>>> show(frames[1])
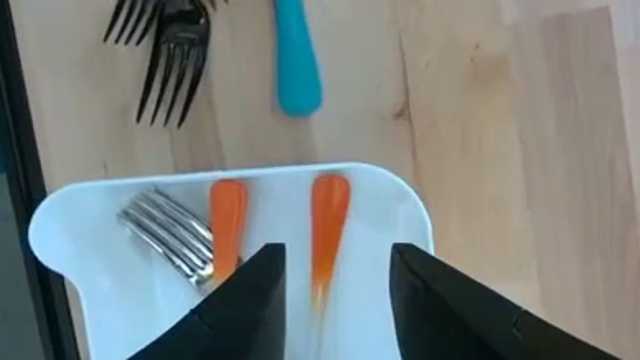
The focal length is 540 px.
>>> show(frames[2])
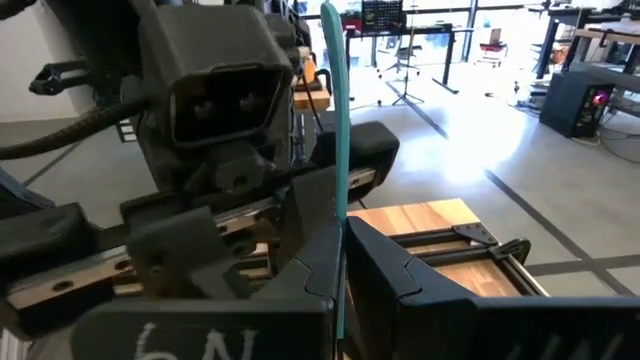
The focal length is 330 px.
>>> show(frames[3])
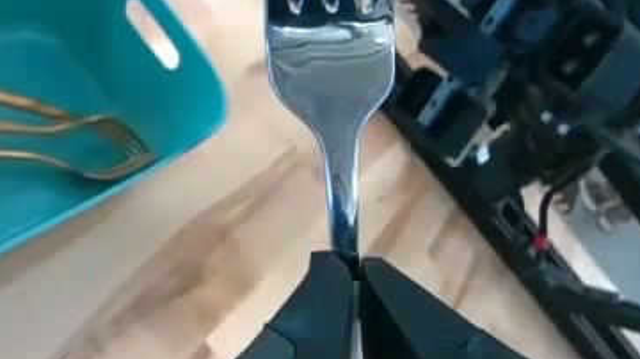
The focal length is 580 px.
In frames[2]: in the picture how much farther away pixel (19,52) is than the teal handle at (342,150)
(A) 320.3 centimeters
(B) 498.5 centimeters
A
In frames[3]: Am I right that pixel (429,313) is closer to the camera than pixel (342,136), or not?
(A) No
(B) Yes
B
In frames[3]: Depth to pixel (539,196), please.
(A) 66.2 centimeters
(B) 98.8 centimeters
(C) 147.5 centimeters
A
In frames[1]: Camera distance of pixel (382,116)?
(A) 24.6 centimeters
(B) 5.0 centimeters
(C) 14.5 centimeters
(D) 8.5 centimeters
A
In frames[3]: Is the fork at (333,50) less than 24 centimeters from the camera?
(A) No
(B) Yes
B
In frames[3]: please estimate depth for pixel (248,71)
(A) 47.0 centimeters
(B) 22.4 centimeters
A
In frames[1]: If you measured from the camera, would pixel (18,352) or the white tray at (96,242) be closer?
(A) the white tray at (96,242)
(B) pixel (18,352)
A
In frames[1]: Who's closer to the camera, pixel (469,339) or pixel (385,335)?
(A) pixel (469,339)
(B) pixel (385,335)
A
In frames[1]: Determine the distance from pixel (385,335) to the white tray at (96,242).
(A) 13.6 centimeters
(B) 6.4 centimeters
A
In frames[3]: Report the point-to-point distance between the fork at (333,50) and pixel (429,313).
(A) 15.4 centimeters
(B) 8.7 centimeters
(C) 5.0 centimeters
C
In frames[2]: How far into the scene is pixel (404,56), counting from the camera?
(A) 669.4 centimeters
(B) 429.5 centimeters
B
